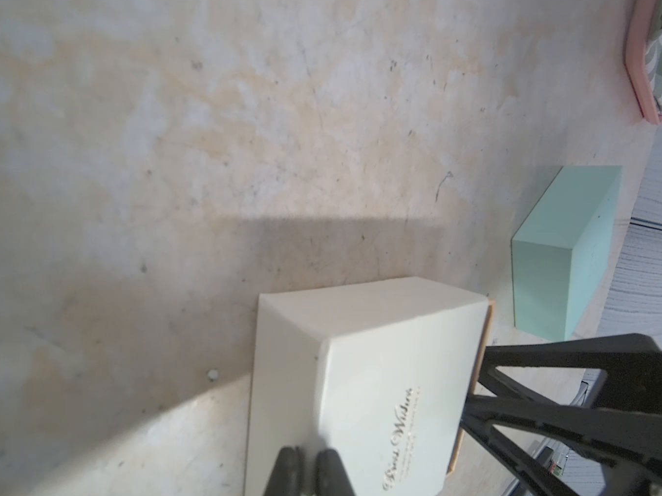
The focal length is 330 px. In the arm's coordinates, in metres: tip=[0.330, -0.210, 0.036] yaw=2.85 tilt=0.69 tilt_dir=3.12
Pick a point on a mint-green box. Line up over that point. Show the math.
Mint-green box: at (561, 243)
Spot straight below the gripper: (268, 426)
Gap right in the picture ≈ 0.209 m
Gap up in the picture ≈ 0.030 m
Picture right, in the arm's axes = (cos(yaw), sin(yaw)) = (cos(2.85), sin(2.85)) = (-0.958, 0.287)
Picture up, in the arm's axes = (-sin(yaw), cos(yaw)) = (-0.287, -0.958)
Move = gap right · picture right + gap up · picture up = 0.209 · (-0.958, 0.287) + 0.030 · (-0.287, -0.958) = (-0.209, 0.031) m
New position = tip + move = (0.330, -0.210) + (-0.209, 0.031) = (0.121, -0.179) m
Length of the move = √((-0.209)² + 0.031²) = 0.211 m
Lined up to begin with (within 0.02 m)? 0.211 ≥ 0.02, so no
